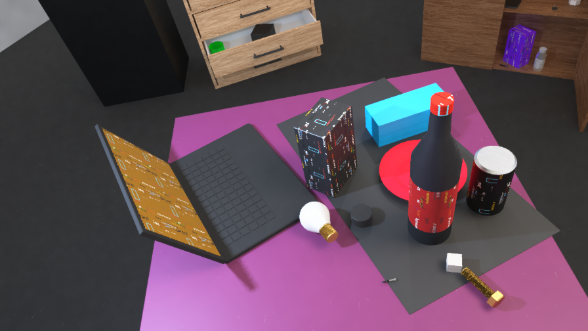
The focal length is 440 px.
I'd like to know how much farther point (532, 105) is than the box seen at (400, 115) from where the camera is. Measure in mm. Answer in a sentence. The gap is 1038mm.
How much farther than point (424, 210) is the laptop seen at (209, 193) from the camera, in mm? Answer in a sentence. Depth difference is 223mm.
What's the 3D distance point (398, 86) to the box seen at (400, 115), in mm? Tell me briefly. 195mm or so.
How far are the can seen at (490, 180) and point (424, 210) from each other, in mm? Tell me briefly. About 125mm, straight-line.
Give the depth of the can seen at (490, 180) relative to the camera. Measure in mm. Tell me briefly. 721mm or so.
